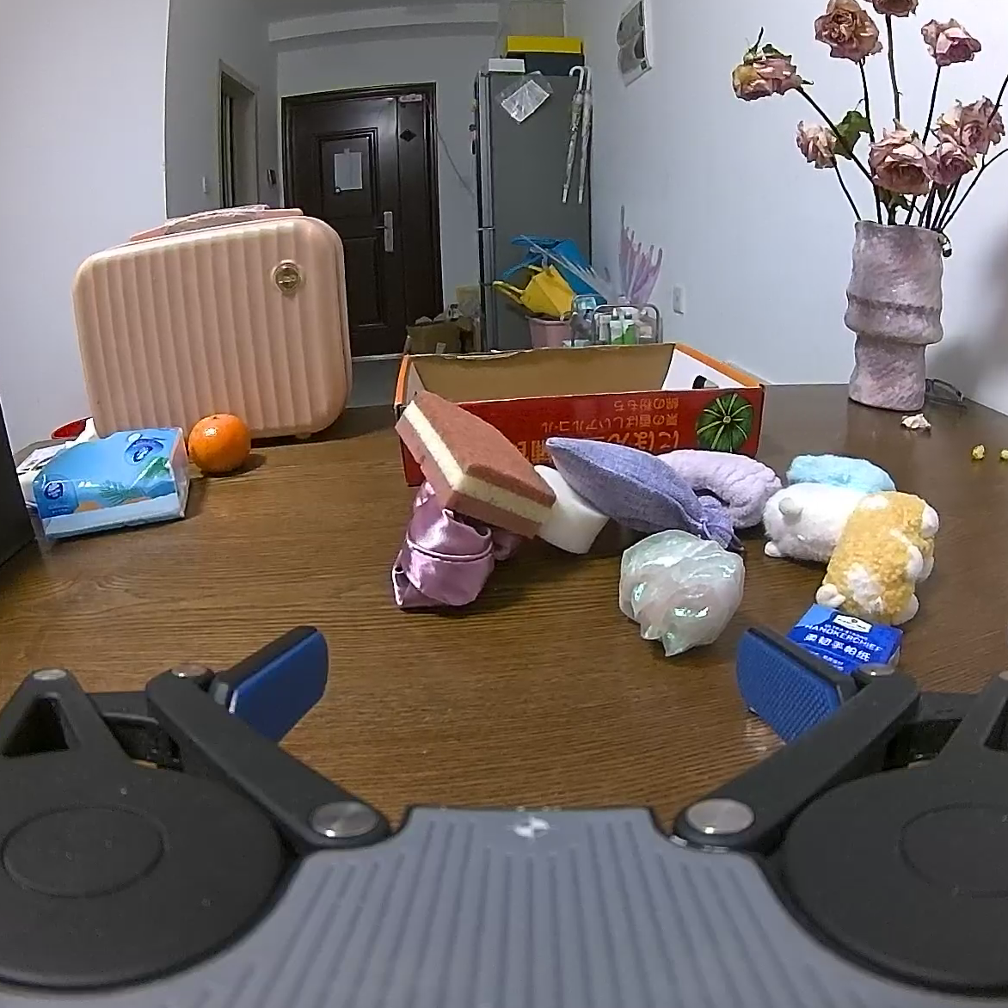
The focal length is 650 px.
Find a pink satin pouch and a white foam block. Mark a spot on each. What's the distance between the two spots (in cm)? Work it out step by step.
Pink satin pouch: pixel (444, 560), depth ≈ 34.5 cm
White foam block: pixel (572, 518), depth ≈ 39.8 cm
Offset across the image ≈ 7.5 cm
Depth offset = 39.8 − 34.5 = 5.3 cm
Total distance = √(offset across the image² + depth offset²) = √(7.5² + 5.3²) = 9.2 cm
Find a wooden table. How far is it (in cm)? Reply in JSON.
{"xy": [150, 587], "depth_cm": 37.9}
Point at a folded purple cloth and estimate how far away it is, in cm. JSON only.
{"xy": [727, 475], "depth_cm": 43.2}
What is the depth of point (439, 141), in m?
4.34
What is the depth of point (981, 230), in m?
0.73
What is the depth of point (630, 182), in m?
2.39
